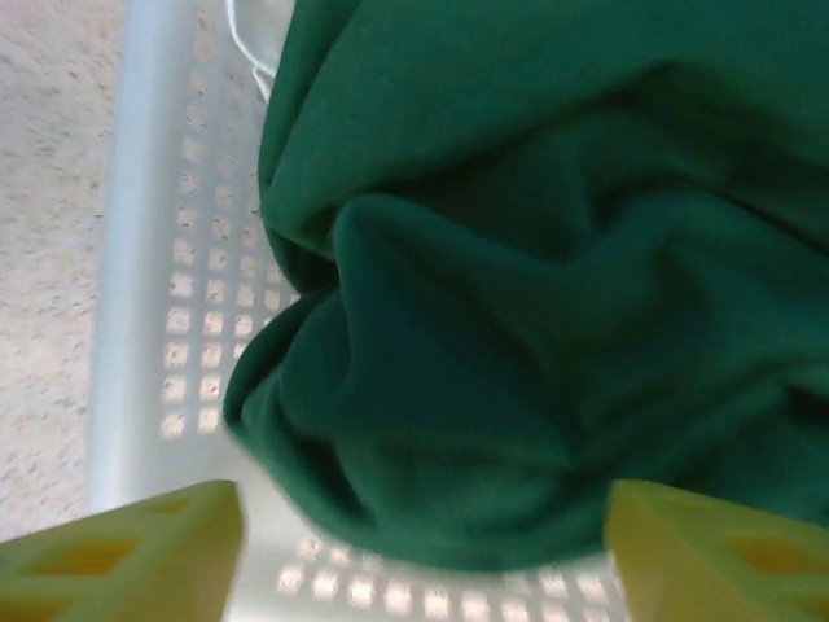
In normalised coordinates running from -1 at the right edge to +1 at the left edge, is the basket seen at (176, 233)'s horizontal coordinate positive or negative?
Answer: positive
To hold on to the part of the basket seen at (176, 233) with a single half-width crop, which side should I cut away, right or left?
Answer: right
